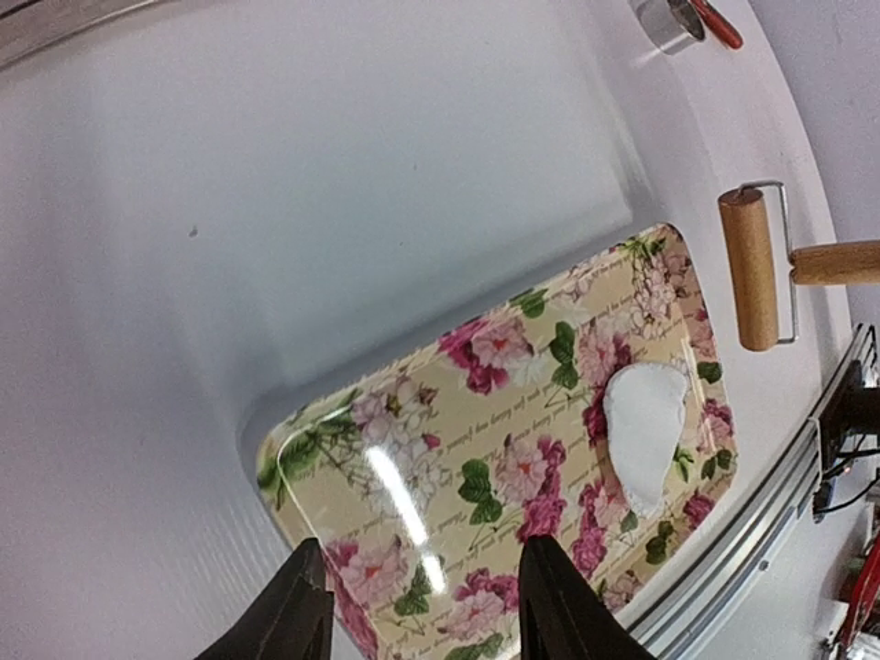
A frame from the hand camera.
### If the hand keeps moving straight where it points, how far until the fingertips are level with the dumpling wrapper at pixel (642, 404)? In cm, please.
15.5 cm

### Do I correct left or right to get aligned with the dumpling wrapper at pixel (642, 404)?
Right

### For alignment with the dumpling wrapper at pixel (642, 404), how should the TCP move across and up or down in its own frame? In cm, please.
13.0 cm to the right / 7.2 cm down

